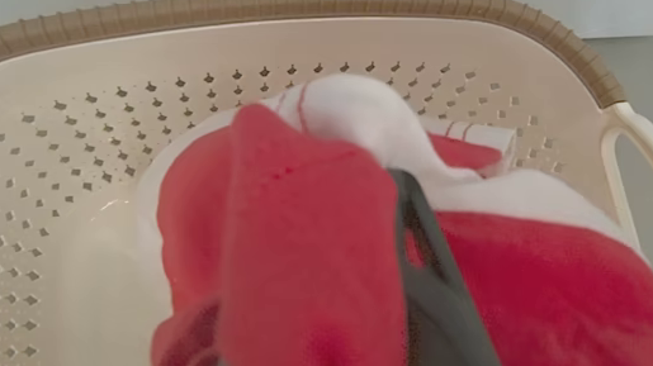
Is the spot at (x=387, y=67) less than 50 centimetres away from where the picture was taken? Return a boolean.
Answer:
true
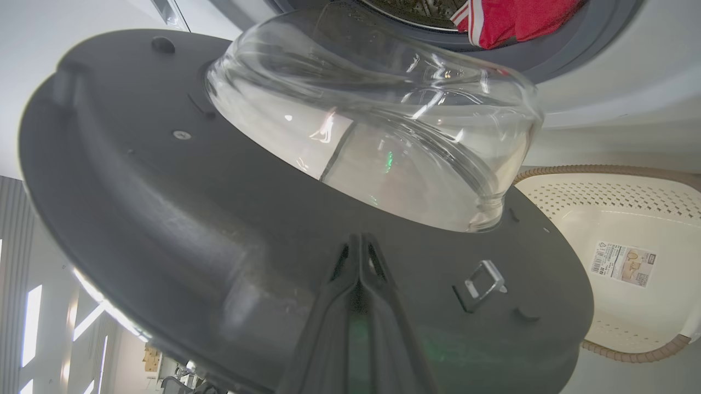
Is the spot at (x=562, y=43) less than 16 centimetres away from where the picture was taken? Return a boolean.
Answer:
false
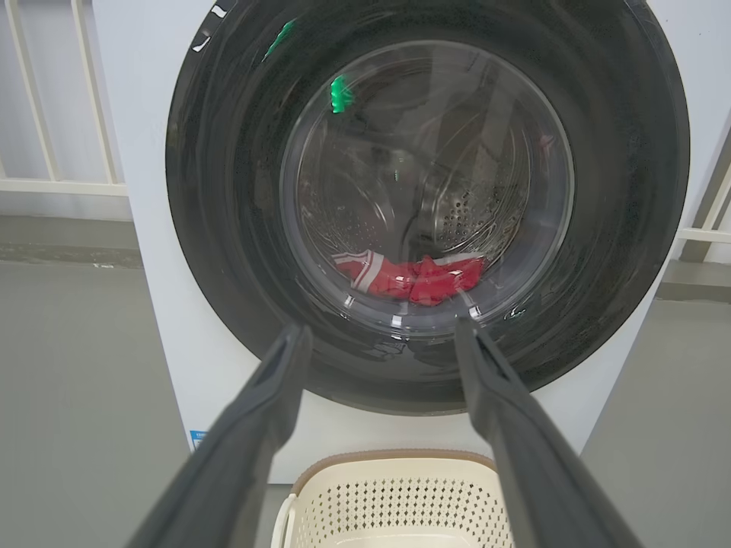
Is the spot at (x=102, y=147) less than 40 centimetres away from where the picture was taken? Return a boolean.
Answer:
false
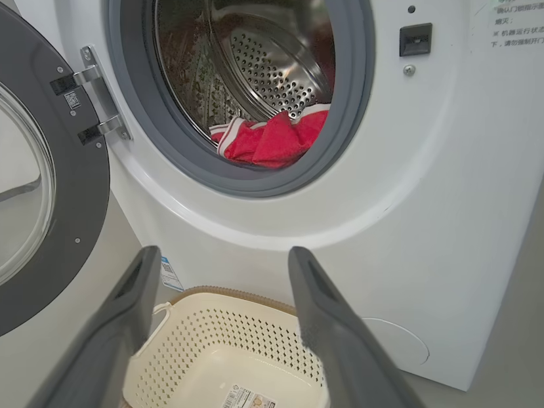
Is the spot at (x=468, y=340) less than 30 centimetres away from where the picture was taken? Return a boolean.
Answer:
false
